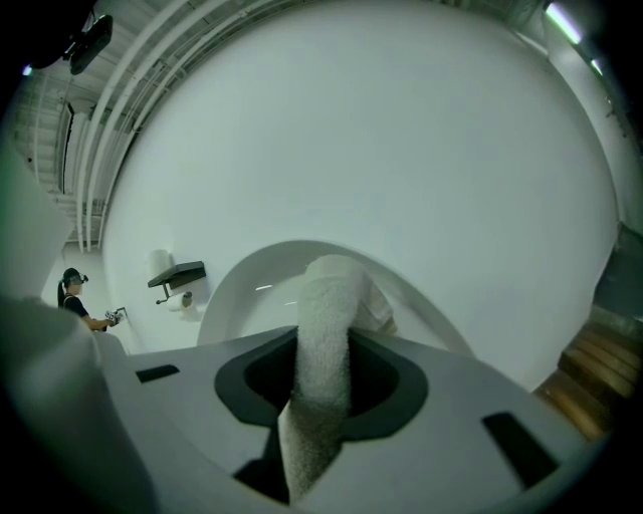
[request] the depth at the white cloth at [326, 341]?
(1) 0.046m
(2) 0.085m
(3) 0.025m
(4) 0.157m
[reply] 2
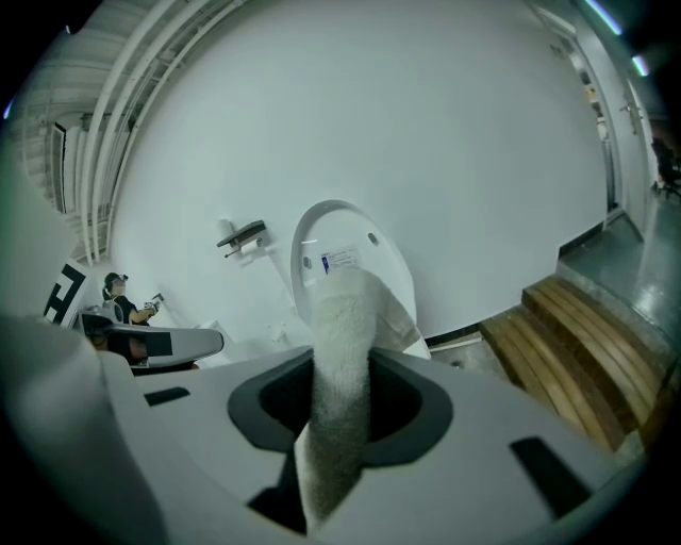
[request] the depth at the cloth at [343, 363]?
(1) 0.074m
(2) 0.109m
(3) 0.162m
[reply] 1
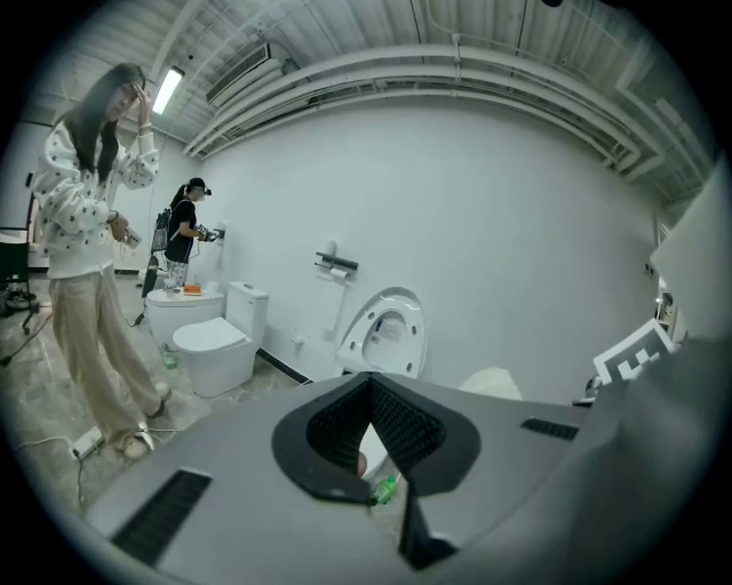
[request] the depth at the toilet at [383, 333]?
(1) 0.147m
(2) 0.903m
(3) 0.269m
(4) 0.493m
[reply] 2
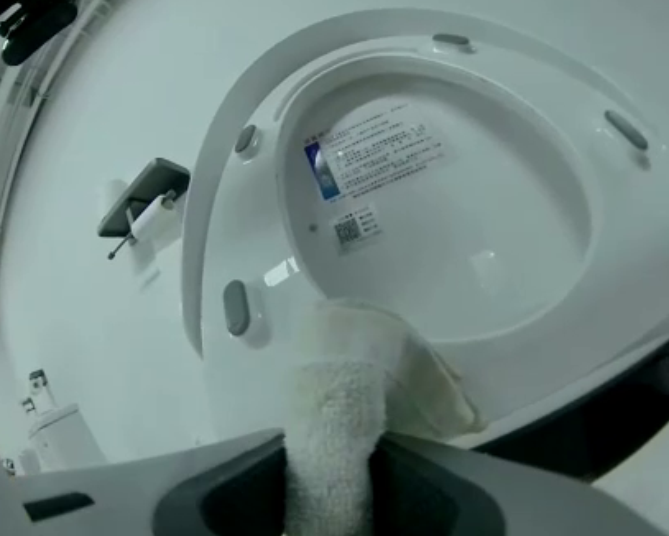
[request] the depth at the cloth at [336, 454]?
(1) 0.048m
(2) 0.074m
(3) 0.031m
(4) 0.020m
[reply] 2
